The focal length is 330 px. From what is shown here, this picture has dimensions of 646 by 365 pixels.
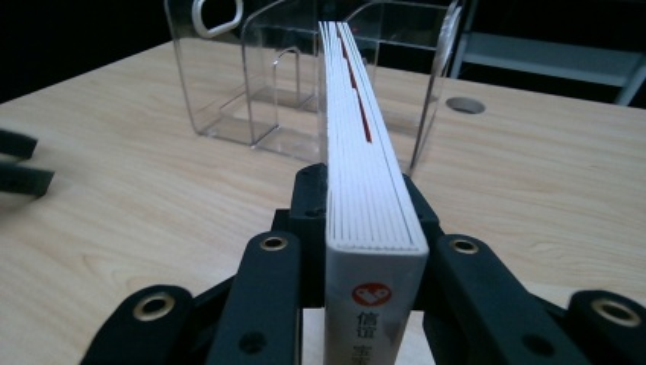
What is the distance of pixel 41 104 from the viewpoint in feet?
1.397

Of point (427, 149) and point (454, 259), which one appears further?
point (427, 149)

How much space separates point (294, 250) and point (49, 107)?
1.642 feet

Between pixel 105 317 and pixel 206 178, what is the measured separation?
14.0 cm

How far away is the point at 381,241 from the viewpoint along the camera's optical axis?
0.065 m

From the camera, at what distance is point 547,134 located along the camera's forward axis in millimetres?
373

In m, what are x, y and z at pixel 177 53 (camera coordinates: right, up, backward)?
(-0.138, 0.122, -0.313)

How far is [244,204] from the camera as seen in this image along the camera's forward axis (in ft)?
0.922

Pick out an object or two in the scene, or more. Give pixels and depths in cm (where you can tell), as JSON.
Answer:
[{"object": "rack", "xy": [290, 75]}, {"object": "book", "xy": [364, 172], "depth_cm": 8.4}]

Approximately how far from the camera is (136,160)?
32.9 centimetres

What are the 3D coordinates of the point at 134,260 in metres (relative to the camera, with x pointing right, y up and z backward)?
(-0.134, -0.056, -0.235)

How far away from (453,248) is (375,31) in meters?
0.335

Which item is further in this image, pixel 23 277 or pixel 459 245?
pixel 23 277

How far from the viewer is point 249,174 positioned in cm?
31.3

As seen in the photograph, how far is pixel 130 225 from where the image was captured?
0.859 feet

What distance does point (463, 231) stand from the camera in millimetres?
258

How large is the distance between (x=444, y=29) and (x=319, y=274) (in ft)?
0.738
